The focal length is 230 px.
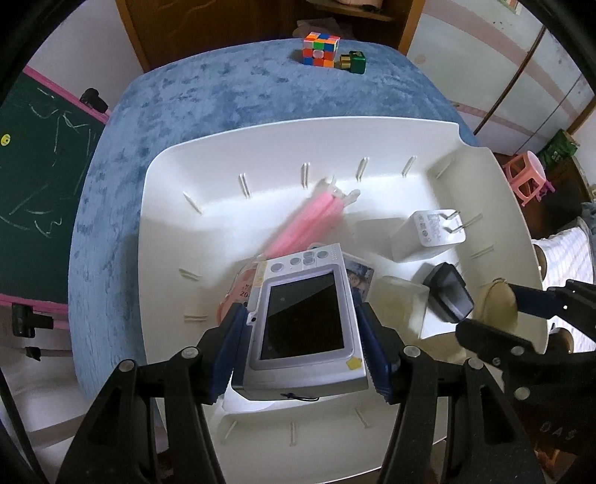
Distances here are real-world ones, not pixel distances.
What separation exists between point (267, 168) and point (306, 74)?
233 mm

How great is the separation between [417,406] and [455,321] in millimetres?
158

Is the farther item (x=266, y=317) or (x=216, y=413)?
(x=216, y=413)

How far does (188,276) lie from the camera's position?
169mm

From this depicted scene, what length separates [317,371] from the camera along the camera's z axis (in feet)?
0.245

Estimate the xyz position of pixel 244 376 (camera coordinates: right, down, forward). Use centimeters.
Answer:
(-2.1, 5.2, 7.9)

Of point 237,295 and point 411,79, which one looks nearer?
point 237,295

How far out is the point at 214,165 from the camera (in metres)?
0.163

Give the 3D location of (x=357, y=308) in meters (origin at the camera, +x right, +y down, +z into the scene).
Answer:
(0.028, 0.029, 0.101)

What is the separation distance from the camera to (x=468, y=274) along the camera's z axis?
181mm

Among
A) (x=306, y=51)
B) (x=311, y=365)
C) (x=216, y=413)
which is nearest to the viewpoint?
(x=311, y=365)

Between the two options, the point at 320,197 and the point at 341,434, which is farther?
the point at 320,197

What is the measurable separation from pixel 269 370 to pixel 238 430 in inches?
4.79

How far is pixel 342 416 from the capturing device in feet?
0.469

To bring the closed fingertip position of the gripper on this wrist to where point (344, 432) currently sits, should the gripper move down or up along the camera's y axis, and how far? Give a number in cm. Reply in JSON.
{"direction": "down", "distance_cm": 10.1}

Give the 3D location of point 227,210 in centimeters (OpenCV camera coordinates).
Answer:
(-6.5, -3.4, 20.5)

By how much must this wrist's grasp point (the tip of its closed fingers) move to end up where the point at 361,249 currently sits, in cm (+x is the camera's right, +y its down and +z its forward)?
(5.7, -3.3, 6.5)

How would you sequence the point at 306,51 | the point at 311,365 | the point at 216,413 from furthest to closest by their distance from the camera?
the point at 306,51 → the point at 216,413 → the point at 311,365

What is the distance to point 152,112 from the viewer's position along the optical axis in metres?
0.263

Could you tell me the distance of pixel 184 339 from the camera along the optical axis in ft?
0.457

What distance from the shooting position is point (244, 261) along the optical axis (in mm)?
190

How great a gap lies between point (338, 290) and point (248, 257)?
0.106 metres

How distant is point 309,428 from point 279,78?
16.79 inches

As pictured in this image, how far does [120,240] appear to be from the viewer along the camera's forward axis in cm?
19.8

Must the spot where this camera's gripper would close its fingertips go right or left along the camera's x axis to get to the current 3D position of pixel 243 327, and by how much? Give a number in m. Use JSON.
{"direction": "left", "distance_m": 0.025}

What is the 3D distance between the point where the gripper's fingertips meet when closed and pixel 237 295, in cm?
5.8

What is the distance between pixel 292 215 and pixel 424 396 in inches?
6.93
